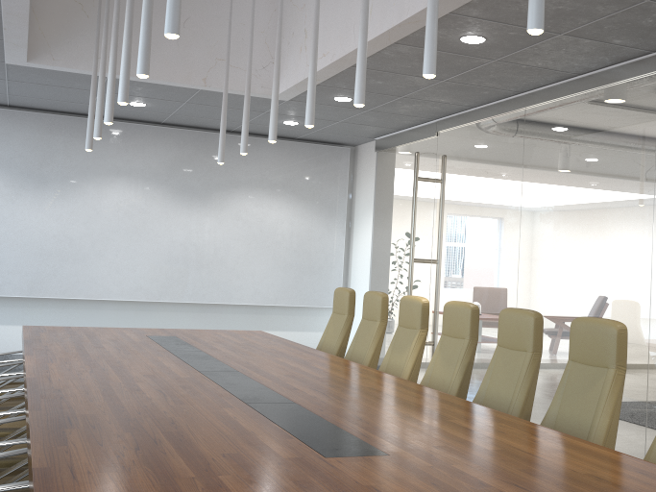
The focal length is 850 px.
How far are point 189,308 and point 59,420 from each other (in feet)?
29.0

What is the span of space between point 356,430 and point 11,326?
907cm

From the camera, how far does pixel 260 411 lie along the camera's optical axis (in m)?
4.16

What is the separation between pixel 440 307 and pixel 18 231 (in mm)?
5679

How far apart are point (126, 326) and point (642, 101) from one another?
7951 millimetres

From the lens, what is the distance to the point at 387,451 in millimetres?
3390

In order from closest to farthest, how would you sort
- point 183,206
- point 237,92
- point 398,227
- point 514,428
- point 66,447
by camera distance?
point 66,447 → point 514,428 → point 237,92 → point 398,227 → point 183,206

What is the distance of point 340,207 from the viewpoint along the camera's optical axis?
13094mm

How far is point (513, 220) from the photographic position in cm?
877

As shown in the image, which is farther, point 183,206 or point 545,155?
point 183,206

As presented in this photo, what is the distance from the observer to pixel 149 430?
3.59m

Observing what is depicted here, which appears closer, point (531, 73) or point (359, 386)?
point (359, 386)

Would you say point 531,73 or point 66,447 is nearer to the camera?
point 66,447

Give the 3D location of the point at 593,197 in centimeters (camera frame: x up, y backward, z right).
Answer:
(43, -752, 238)

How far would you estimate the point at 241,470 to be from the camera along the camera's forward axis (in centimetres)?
299

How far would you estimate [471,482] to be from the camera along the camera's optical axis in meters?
2.94

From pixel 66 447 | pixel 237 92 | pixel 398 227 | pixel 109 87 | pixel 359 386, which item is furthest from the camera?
pixel 398 227

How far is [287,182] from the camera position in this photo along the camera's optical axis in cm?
1282

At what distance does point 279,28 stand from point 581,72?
109 inches

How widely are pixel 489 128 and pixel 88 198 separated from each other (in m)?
5.68

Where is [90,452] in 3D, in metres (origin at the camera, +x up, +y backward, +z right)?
(-0.74, -3.17, -0.85)

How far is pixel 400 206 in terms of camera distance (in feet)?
37.8

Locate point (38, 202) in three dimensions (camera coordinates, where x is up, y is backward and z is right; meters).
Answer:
(0.59, -11.66, -3.85)
